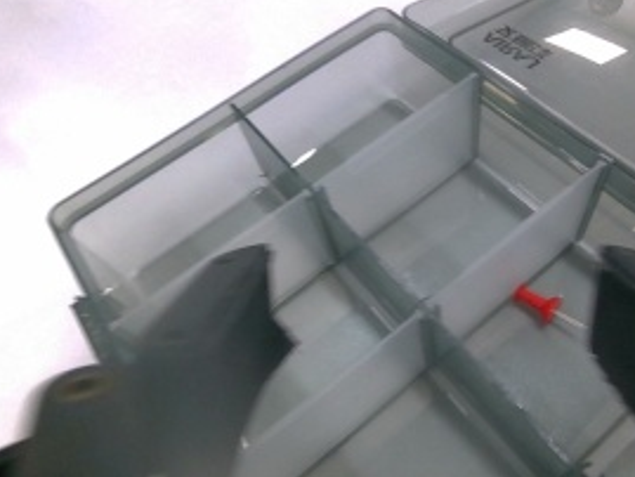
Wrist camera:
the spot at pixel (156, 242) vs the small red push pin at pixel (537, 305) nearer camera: small red push pin at pixel (537, 305)
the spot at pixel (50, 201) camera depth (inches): 8.8
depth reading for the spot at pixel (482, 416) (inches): 5.4
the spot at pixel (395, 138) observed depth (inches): 5.9
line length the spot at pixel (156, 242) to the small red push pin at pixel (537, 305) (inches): 5.1
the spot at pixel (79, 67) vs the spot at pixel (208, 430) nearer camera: spot at pixel (208, 430)
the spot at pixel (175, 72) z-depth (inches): 9.9
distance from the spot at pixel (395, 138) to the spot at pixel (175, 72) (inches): 5.6
